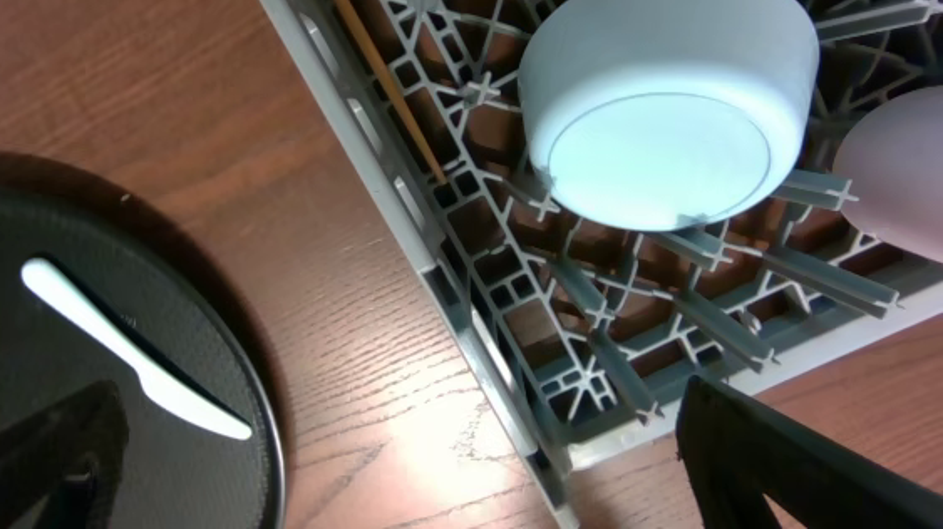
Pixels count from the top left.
Moving forward 1.9 in, would the gripper's fingertips go farther than the white bowl @ 672,57?
Answer:
nope
The gripper should back off from the white bowl @ 672,57; which way should it move sideways?
Answer:
left
up or down in the image to move the gripper toward the white bowl @ 672,57?
Answer:
up
